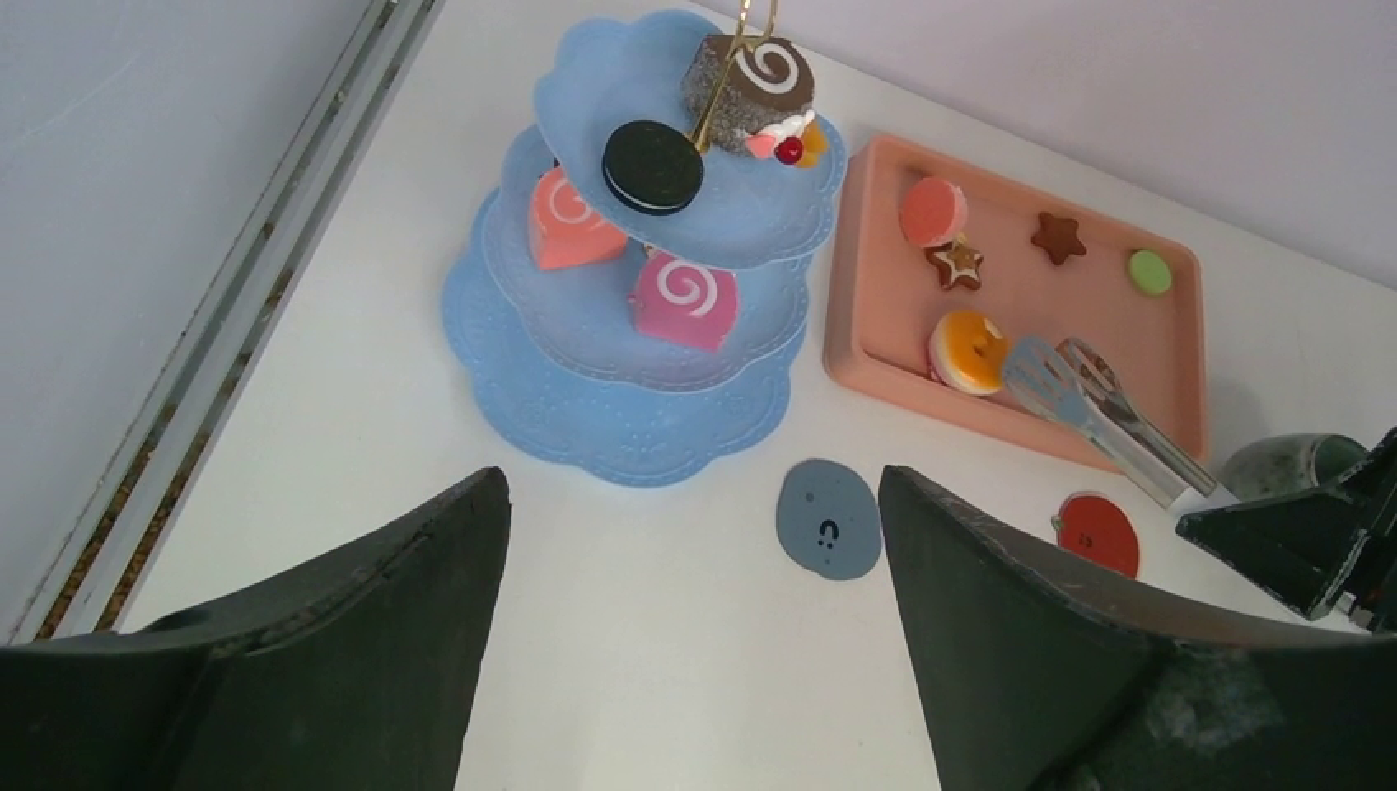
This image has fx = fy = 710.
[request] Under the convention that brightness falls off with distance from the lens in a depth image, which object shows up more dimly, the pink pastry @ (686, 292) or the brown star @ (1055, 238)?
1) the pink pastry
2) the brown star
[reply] 2
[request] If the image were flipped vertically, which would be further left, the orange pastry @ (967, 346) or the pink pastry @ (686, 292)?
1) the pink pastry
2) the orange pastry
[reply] 1
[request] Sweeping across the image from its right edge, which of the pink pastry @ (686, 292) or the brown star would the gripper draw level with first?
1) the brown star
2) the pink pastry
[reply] 1
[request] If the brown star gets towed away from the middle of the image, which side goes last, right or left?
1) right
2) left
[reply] 2
